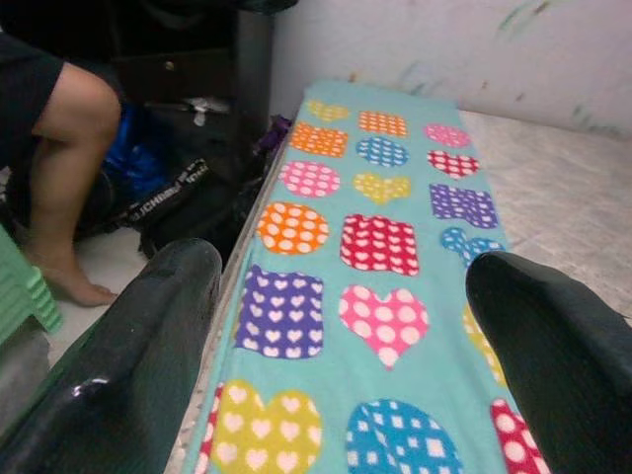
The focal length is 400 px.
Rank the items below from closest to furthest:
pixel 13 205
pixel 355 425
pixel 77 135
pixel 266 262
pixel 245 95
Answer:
pixel 355 425 → pixel 266 262 → pixel 77 135 → pixel 13 205 → pixel 245 95

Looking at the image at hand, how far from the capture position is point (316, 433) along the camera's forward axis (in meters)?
0.42

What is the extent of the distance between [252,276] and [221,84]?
60.8 centimetres

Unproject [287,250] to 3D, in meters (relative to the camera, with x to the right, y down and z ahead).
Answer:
(-0.050, 0.022, 0.642)

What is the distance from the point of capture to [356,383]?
474 millimetres

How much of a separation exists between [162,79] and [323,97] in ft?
1.44

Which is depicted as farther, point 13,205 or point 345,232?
point 13,205

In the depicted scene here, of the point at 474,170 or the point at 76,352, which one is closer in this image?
the point at 76,352

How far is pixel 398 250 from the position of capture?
682 mm

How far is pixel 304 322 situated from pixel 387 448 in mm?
182

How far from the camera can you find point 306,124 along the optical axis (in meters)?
1.00

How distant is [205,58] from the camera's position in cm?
94.2

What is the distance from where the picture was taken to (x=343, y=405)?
1.478ft

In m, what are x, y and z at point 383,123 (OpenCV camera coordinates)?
(0.176, -0.308, 1.090)

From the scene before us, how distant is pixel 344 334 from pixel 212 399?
0.599 ft

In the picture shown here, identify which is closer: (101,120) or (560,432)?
(560,432)

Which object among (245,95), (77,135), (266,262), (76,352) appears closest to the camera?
(76,352)

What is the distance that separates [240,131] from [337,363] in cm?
77.8

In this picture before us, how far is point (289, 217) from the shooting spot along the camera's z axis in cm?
70.7

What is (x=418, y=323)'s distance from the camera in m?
0.56

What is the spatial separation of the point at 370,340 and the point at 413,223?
0.966ft

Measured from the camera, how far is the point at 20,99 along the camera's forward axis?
2.203 ft

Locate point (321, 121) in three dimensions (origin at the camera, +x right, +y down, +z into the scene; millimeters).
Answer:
(5, -296, 1029)
